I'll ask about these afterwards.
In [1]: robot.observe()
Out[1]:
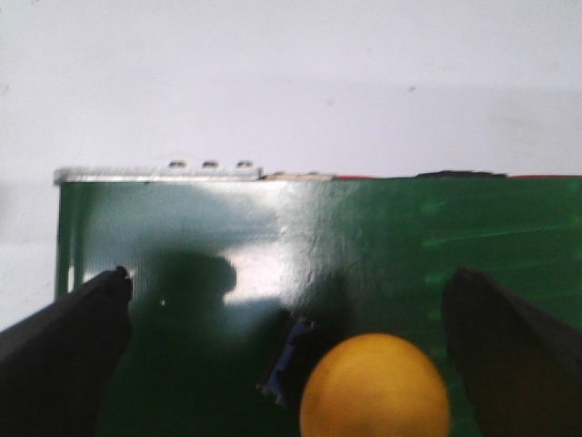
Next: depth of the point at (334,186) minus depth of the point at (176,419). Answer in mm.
25 mm
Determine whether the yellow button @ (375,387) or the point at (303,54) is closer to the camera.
the yellow button @ (375,387)
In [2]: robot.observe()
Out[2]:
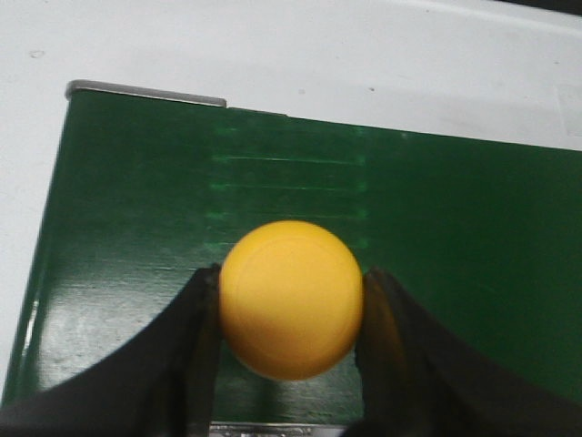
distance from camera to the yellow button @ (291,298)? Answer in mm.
111 mm
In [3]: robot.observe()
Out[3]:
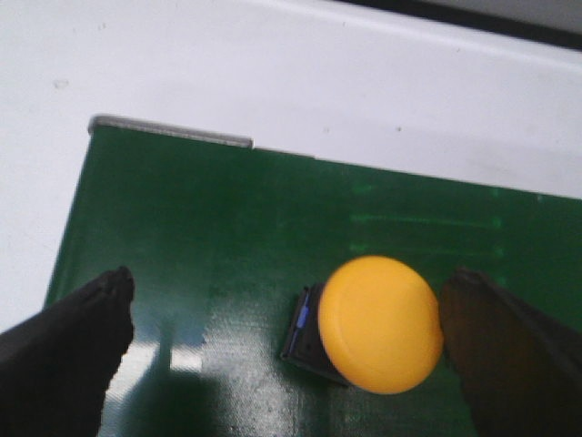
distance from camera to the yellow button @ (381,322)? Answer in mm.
119 mm
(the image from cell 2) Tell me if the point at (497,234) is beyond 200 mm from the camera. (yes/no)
yes
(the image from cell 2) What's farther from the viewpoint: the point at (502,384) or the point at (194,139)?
the point at (194,139)
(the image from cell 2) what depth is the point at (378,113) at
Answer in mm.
334 mm
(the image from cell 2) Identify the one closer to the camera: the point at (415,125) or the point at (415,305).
the point at (415,305)
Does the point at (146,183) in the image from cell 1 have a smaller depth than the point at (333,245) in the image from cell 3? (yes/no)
yes
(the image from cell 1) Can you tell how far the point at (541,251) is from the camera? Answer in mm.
206 mm
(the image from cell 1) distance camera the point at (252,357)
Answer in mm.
175 mm
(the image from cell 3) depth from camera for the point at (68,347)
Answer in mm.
76 mm
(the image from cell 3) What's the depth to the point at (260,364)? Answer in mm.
191 mm
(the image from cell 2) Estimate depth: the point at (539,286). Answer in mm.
232 mm
